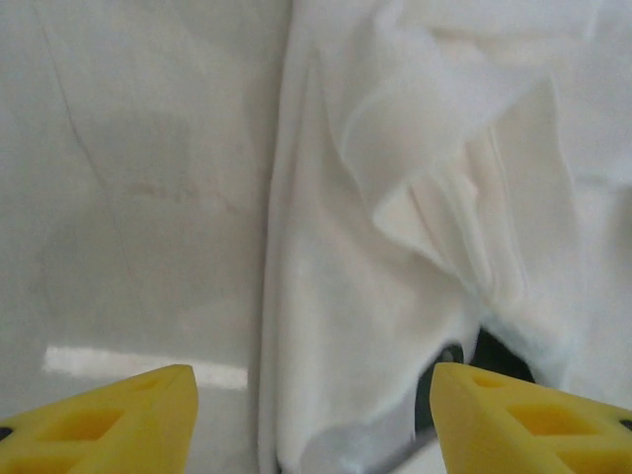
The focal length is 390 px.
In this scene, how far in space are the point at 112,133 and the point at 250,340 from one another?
0.083 meters

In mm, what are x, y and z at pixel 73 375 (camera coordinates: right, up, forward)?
(-75, -43, 121)

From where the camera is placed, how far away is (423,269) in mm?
168

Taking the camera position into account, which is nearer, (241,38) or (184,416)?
(184,416)

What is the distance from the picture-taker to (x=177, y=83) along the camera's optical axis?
0.384 ft

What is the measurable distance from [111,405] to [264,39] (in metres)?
0.112

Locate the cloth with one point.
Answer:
(395, 247)

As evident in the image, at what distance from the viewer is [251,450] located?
152 mm

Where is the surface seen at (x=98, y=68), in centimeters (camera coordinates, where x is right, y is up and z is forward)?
(-6.0, 4.8, 10.9)

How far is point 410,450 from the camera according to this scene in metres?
0.184

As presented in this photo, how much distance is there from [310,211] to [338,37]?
0.199 ft

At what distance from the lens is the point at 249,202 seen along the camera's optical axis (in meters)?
0.133

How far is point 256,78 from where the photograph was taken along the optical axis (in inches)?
4.96

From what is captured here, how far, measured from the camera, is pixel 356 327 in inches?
6.28

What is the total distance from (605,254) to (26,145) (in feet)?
0.896

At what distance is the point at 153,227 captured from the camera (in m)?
0.122

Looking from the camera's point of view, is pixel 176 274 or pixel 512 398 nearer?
pixel 512 398

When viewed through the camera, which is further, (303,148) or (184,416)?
(303,148)
